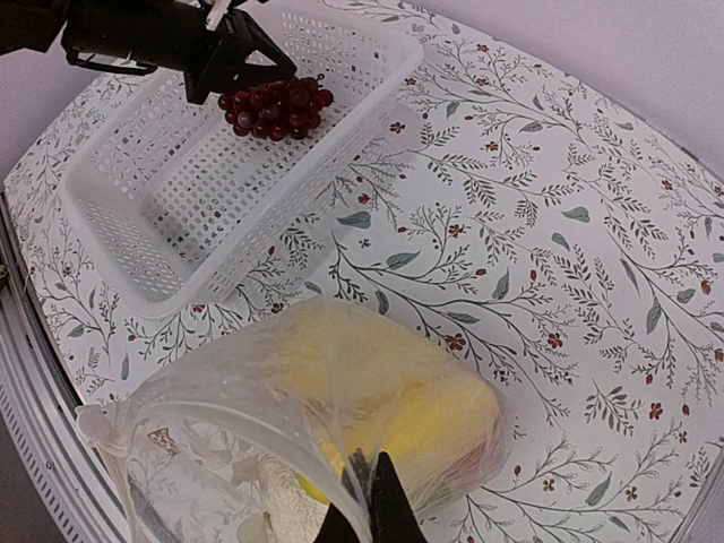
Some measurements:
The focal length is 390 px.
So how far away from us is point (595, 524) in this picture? approx. 9.5 inches
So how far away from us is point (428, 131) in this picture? approx. 16.0 inches
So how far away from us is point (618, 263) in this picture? approx. 12.7 inches
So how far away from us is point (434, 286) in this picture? approx. 13.4 inches
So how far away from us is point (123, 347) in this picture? approx. 14.0 inches
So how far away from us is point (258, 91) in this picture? approx. 14.5 inches
